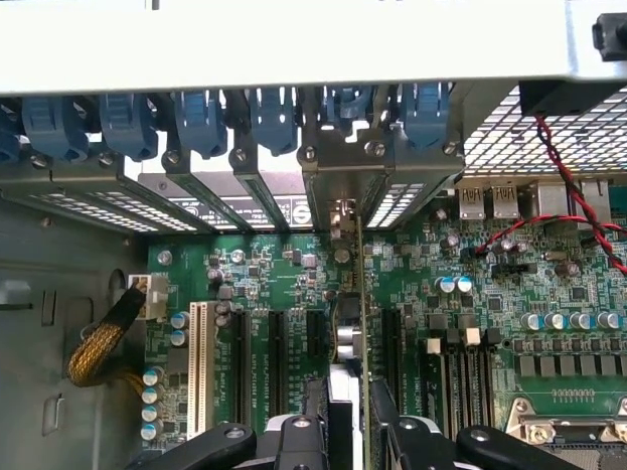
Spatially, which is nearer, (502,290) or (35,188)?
(35,188)

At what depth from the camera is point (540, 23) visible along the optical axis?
0.248ft

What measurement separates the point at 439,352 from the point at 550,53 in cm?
15.2

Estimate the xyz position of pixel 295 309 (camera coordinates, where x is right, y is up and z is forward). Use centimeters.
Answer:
(-1.0, -4.1, 21.8)

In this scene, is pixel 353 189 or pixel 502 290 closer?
pixel 353 189

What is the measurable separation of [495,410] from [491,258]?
0.081 meters

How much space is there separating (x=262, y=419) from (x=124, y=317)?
0.095m

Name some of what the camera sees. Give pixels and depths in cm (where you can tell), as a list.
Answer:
- gpu (348,334)
- motherboard (264,269): 22.2 cm

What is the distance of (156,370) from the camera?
8.29 inches

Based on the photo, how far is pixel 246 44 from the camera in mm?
77

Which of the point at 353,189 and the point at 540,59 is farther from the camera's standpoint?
the point at 353,189

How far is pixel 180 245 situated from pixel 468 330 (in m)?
0.161

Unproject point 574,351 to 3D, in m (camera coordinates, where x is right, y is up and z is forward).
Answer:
(0.139, -0.062, 0.208)

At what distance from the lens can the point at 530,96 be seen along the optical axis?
95mm

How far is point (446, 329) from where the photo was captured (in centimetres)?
19.9

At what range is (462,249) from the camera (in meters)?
0.218

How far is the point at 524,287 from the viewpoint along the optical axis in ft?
0.705

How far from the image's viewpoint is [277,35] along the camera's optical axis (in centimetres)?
7.7
